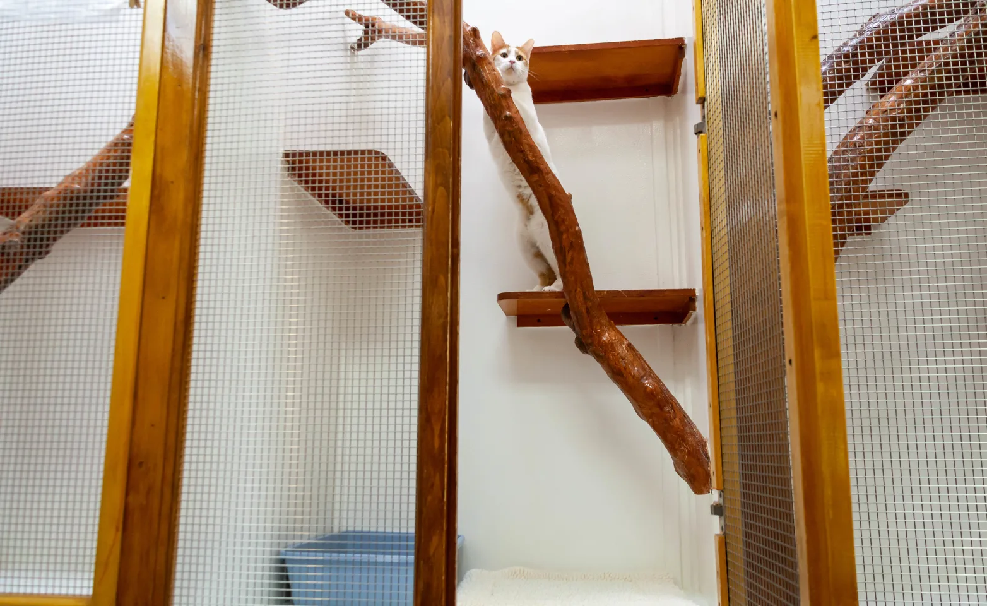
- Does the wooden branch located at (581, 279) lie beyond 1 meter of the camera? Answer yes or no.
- yes
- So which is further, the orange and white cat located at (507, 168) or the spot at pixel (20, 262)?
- The orange and white cat located at (507, 168), it's more distant.
